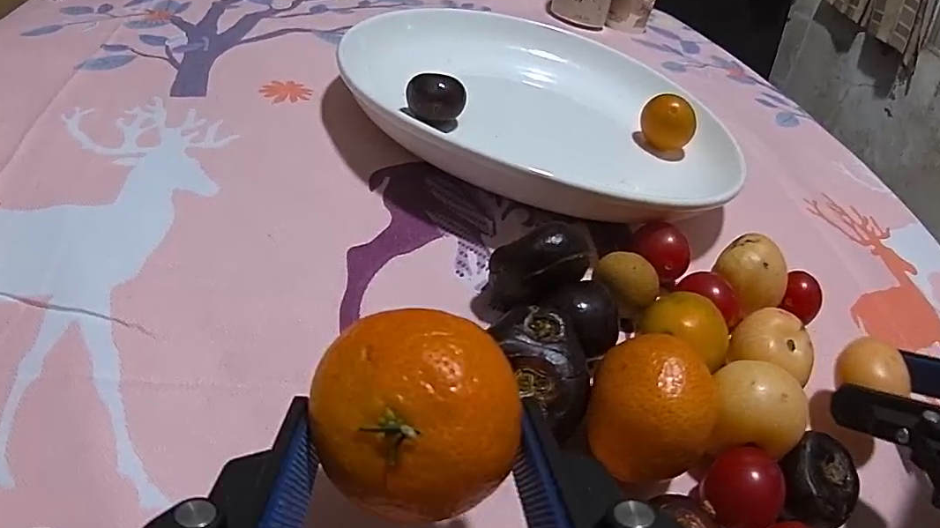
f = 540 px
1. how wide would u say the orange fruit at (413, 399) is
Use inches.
1.6
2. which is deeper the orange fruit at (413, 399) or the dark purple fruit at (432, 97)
dark purple fruit
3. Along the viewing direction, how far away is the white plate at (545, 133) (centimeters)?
31.1
